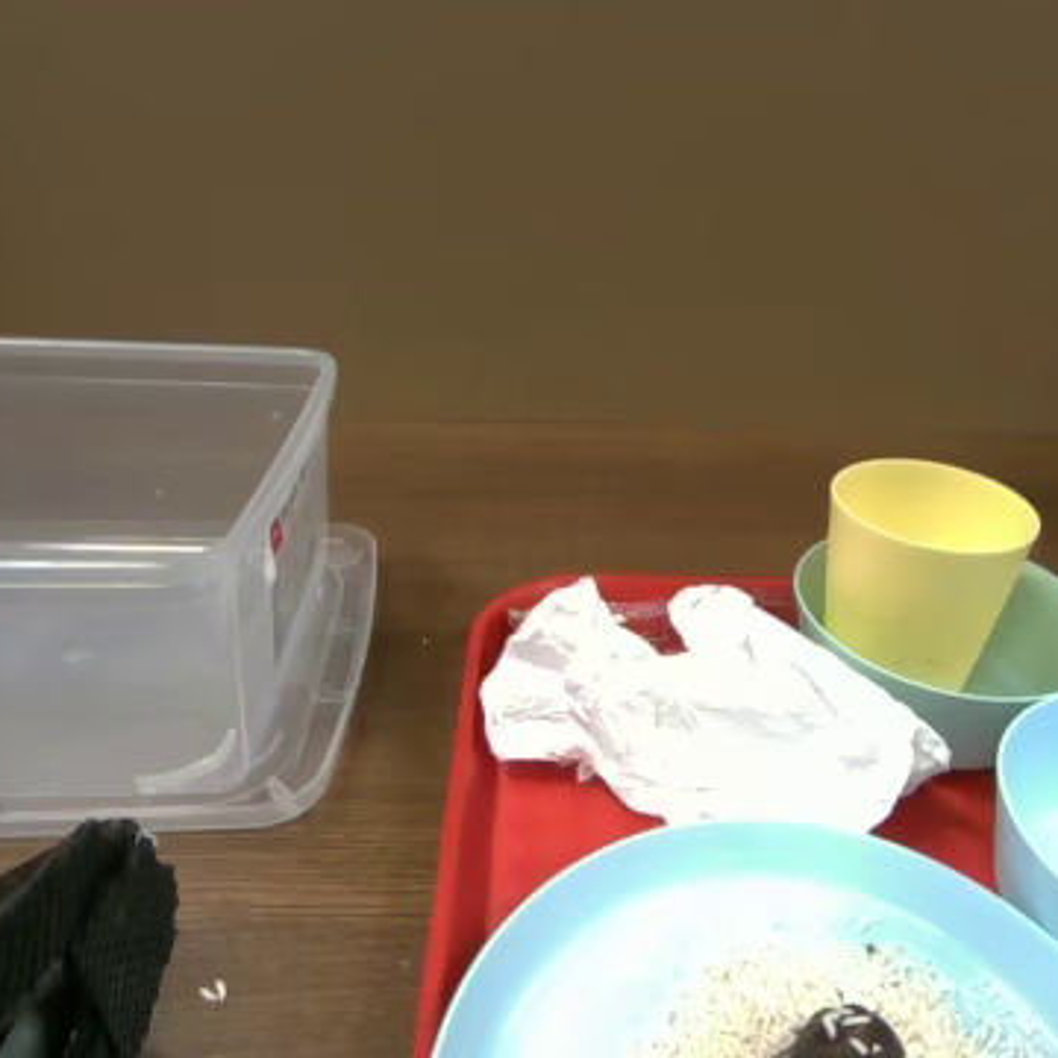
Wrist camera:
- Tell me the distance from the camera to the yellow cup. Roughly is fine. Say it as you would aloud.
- Three hundred thirty-three millimetres.
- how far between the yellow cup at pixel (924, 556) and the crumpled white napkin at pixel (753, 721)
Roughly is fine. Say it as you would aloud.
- Eighty-three millimetres.
